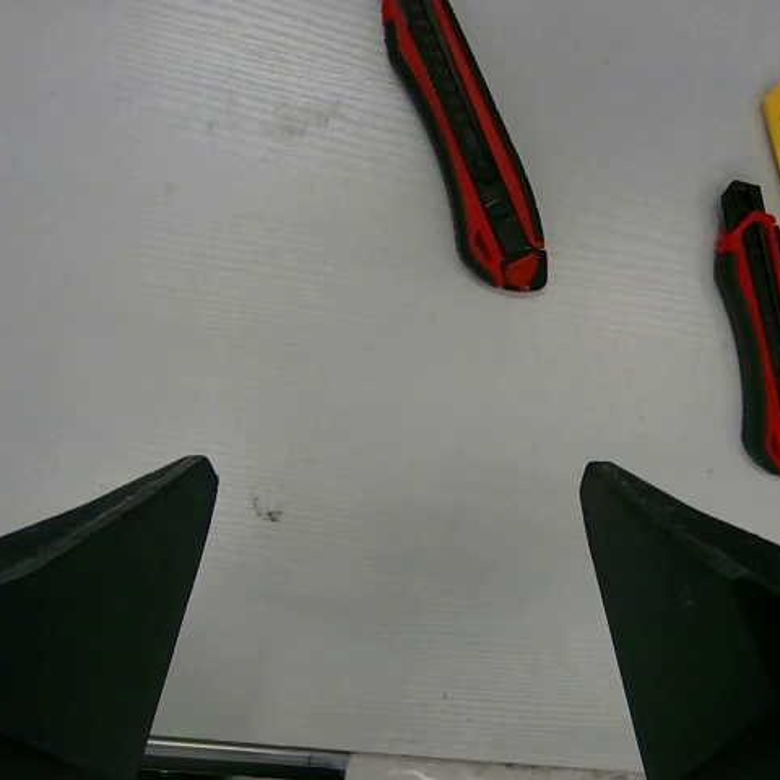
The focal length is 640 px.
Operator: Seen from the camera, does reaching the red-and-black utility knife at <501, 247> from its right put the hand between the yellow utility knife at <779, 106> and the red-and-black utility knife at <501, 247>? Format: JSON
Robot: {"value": "yes"}
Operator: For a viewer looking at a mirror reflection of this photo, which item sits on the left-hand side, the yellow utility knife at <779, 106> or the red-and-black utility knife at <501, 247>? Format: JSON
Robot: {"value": "the yellow utility knife"}
